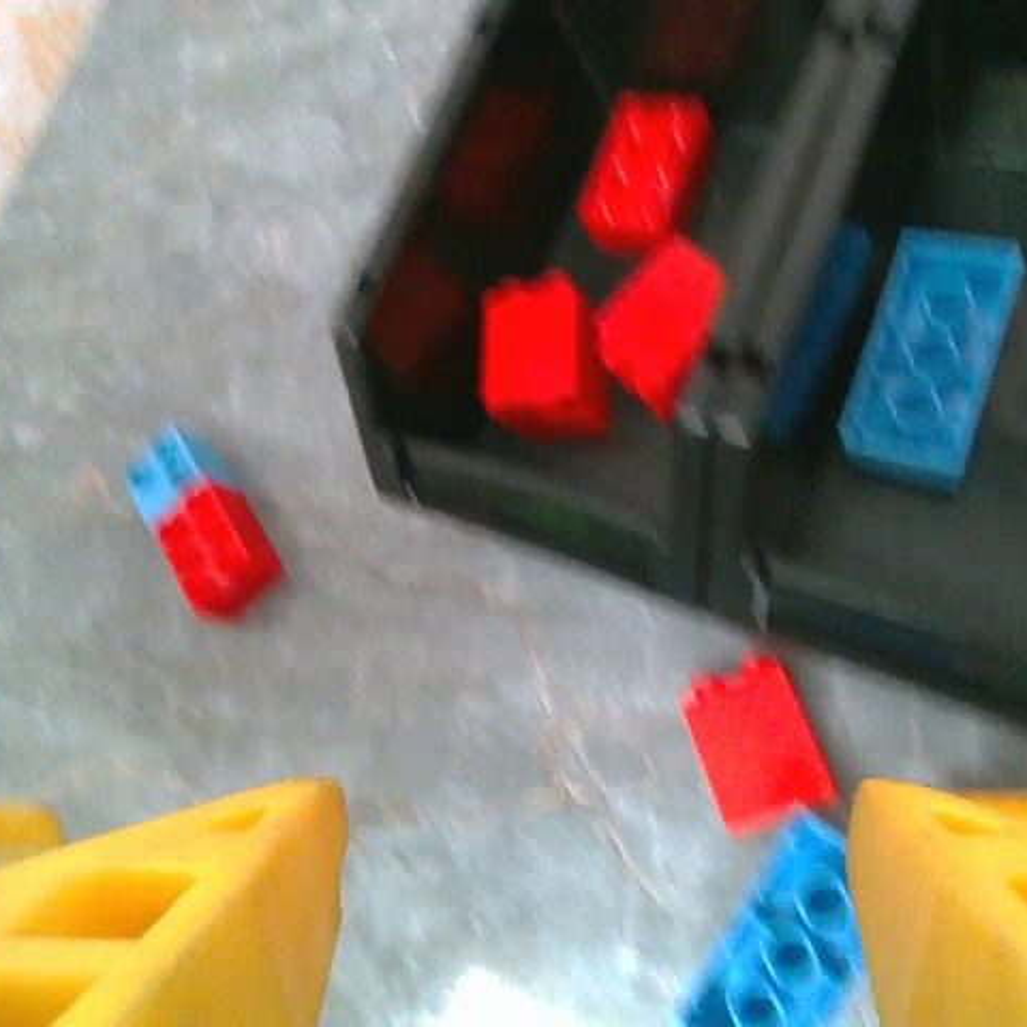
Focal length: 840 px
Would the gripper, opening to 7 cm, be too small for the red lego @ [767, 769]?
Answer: No.
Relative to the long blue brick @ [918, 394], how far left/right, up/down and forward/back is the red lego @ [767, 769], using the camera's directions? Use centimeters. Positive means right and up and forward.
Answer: [-4.2, -10.3, -0.1]
